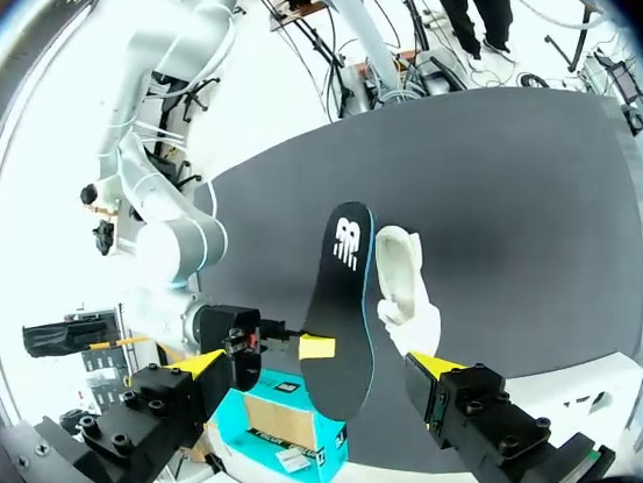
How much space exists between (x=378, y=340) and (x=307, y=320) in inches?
12.56

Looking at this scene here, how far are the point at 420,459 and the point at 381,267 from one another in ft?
1.780

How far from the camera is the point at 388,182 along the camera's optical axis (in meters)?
0.542

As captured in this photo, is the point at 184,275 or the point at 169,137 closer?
the point at 184,275

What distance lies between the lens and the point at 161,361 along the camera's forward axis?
2.427 metres

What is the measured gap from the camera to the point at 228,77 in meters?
2.238

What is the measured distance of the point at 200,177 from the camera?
7.291 ft

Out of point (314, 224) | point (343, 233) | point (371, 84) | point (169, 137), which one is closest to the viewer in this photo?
point (343, 233)

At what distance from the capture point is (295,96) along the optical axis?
67.45 inches

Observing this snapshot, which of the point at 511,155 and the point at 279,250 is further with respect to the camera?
the point at 279,250

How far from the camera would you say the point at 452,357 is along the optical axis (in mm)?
434

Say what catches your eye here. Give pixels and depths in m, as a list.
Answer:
- insole [343, 314]: 0.259 m
- shoe [404, 282]: 0.421 m

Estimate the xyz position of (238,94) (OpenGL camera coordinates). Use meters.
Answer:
(-0.823, 1.512, -2.083)

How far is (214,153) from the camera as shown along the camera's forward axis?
217.6 centimetres

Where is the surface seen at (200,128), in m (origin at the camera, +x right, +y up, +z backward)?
(-1.375, 1.332, -2.378)

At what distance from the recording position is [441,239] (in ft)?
1.564

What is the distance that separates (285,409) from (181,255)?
595 millimetres

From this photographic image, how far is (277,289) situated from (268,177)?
33.6cm
